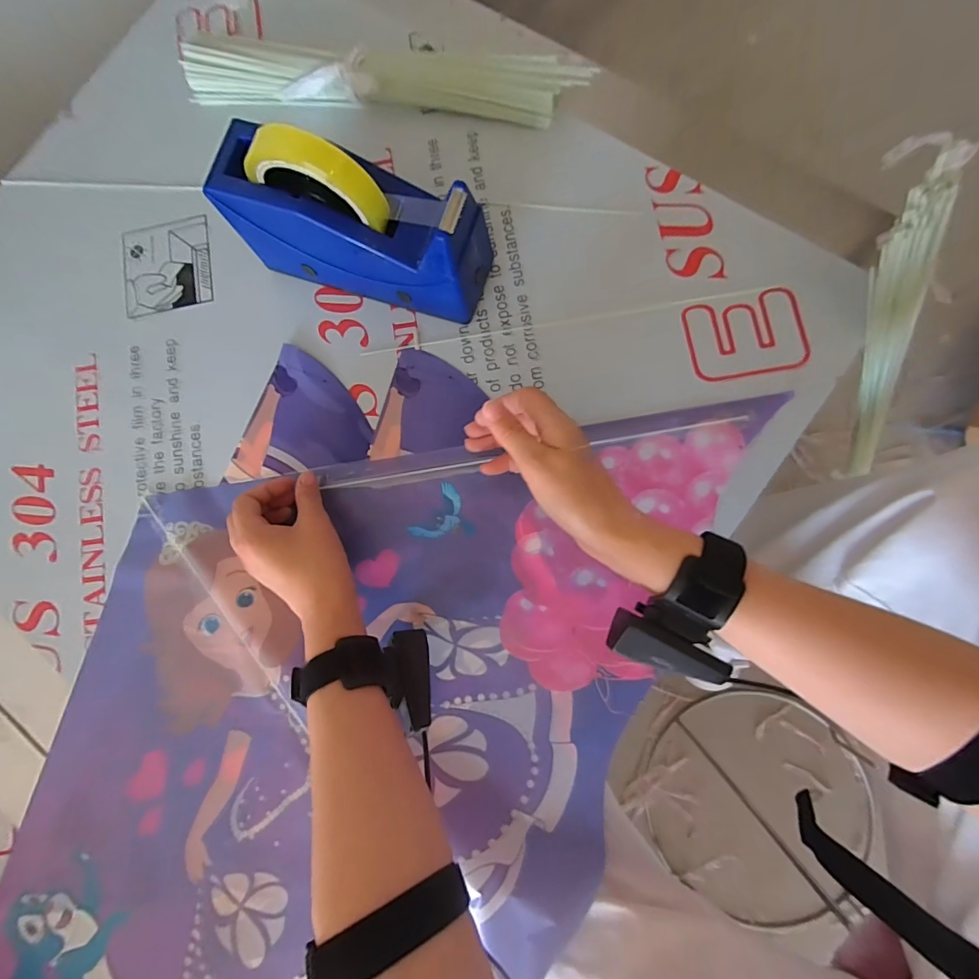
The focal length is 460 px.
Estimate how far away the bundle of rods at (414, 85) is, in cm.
42.5
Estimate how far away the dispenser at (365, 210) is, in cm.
35.5
